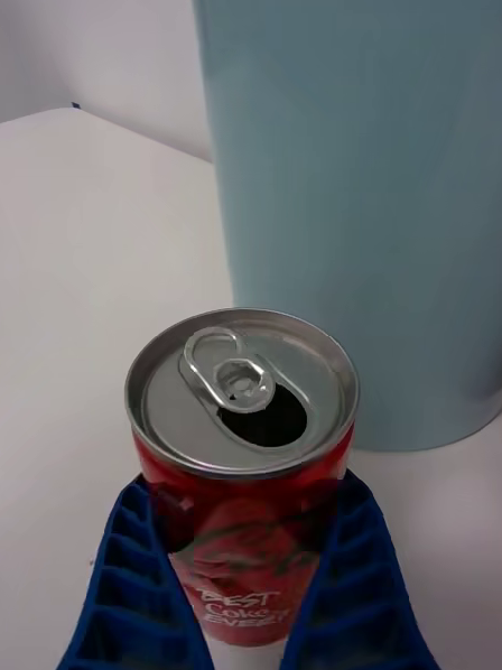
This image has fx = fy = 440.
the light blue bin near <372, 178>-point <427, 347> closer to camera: The light blue bin near <372, 178>
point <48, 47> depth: 63.1 cm
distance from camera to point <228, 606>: 12.6 cm
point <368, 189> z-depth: 12.0 cm
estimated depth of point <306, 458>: 9.4 cm
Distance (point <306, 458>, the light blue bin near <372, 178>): 7.5 cm
